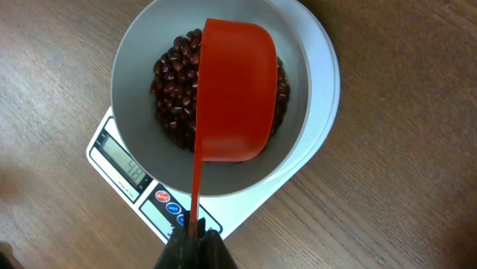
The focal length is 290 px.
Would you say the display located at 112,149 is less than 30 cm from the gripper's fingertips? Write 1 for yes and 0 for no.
1
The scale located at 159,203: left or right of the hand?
left
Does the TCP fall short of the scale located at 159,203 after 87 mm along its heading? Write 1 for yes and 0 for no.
1
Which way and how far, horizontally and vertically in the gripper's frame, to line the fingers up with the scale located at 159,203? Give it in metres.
left: 0.039 and down: 0.093
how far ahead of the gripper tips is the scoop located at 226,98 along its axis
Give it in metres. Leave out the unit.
0.017
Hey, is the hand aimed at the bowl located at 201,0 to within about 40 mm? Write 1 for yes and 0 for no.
0
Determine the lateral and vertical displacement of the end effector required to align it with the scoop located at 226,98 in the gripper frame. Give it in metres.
right: 0.008 and up: 0.044
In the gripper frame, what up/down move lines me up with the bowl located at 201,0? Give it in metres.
up: 0.074
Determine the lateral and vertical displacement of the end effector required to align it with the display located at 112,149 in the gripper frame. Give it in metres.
left: 0.084 and down: 0.052
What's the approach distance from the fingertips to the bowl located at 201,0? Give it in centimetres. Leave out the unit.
11.3
